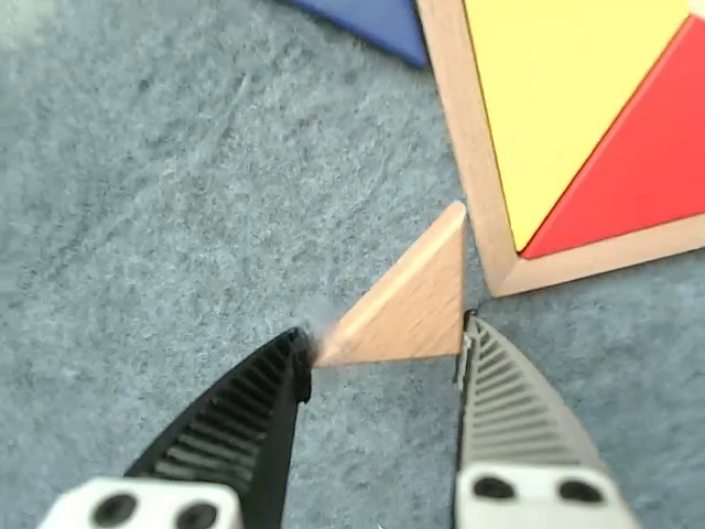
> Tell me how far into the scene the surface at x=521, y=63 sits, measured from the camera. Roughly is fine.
122 millimeters
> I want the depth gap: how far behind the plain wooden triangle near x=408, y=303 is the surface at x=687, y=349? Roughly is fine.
28 millimeters
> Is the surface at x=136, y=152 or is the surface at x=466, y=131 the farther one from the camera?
the surface at x=136, y=152
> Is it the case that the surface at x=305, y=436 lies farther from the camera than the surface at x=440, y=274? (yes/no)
yes
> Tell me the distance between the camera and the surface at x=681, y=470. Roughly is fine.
168 millimeters
